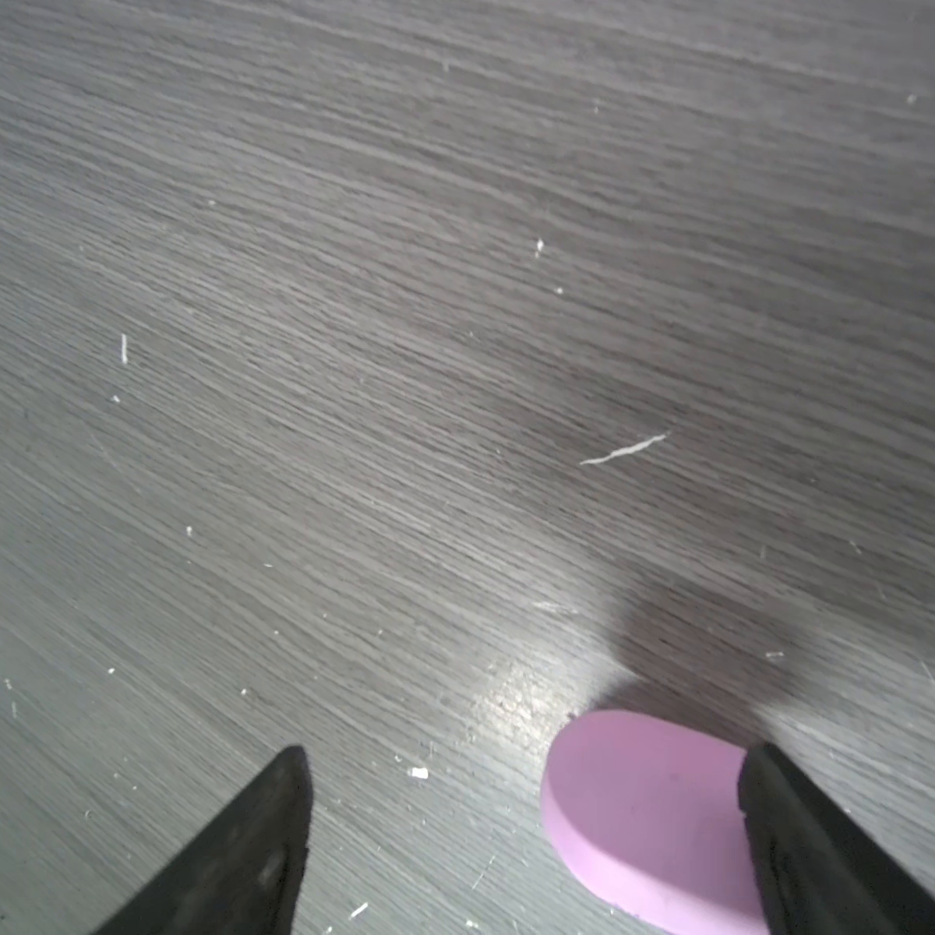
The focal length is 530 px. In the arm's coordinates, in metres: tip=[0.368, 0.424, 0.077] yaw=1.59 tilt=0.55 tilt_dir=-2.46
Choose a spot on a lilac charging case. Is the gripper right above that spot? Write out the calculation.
Lilac charging case: at (644, 826)
Where the gripper would land: (599, 656)
Error right in the image ≈ 0.018 m
Error up in the image ≈ -0.019 m
Image right, in the arm's axes = (cos(yaw), sin(yaw)) = (cos(1.59), sin(1.59)) = (-0.019, 1.000)
Image up, in the arm's axes = (-sin(yaw), cos(yaw)) = (-1.000, -0.019)
Move = error right × image right + error up × image up = 0.018 × (-0.019, 1.000) + (-0.019) × (-1.000, -0.019) = (0.019, 0.018) m
Goal = tip + move = (0.368, 0.424) + (0.019, 0.018) = (0.387, 0.442) m
Length of the move = √(0.019² + 0.018²) = 0.026 m
Lined up (within 0.02 m)? 0.026 ≥ 0.02, so no
